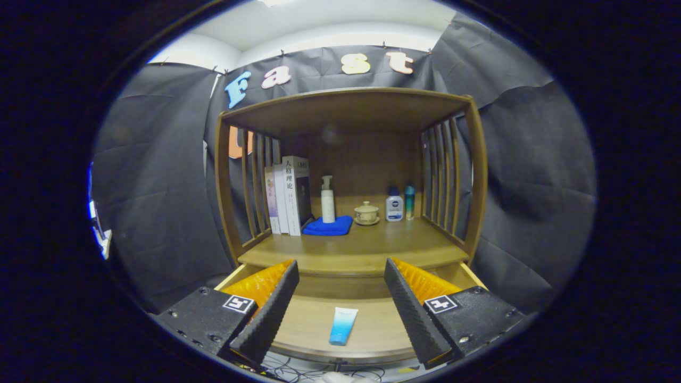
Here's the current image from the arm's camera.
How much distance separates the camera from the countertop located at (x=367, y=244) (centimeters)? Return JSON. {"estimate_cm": 42.5}
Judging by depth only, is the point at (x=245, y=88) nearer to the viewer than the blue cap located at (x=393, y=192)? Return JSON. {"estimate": false}
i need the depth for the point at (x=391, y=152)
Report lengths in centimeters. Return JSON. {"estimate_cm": 60.2}
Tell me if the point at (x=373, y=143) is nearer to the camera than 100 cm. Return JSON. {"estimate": true}
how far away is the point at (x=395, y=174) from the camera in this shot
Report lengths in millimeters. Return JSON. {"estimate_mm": 612}
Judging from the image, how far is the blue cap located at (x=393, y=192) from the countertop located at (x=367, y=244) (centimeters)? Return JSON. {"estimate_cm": 25.6}
